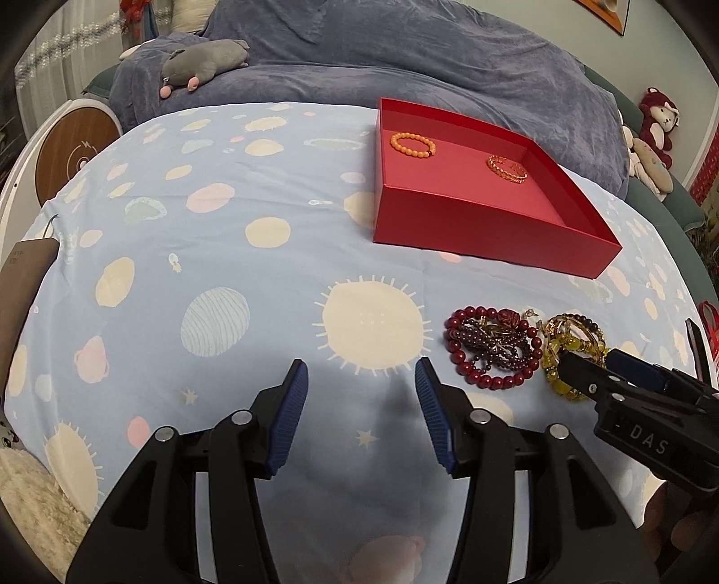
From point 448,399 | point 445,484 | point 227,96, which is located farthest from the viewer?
point 227,96

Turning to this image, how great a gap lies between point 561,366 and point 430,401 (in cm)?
10.6

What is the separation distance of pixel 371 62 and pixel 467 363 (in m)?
1.248

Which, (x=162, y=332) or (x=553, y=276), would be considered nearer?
(x=162, y=332)

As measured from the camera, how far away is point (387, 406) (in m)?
0.131

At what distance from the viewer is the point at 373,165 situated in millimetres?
270

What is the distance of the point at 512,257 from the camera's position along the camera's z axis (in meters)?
0.199

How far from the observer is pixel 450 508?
0.328ft

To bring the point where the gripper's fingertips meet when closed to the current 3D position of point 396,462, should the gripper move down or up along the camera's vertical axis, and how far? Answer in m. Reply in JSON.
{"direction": "down", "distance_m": 0.048}

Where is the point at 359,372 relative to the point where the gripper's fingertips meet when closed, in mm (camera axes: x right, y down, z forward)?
(0, 7, 10)

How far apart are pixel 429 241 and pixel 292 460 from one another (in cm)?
16.4

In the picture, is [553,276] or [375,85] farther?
[375,85]

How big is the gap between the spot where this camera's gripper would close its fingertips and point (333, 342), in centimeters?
2.5

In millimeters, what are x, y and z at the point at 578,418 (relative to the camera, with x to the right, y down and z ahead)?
(148, 86, 129)

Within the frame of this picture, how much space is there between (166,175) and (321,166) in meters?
0.181

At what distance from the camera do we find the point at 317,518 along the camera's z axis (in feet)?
0.308

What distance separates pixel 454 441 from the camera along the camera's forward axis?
0.069 meters

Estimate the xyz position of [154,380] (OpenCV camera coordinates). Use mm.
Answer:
(-117, 50, 119)

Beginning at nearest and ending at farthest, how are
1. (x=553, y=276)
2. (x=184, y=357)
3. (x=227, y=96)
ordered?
(x=184, y=357) → (x=553, y=276) → (x=227, y=96)

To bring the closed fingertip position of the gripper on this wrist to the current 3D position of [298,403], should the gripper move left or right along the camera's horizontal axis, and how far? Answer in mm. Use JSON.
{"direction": "left", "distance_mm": 24}

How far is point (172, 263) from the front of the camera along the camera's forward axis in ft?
0.548

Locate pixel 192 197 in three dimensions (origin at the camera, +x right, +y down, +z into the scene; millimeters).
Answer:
(-156, -87, 213)

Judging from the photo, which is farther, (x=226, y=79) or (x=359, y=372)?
(x=226, y=79)

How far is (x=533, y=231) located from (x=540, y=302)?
0.055 meters

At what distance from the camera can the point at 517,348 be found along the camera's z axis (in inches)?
6.10

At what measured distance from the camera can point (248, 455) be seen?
6.4 cm

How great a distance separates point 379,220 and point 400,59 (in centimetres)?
116.0
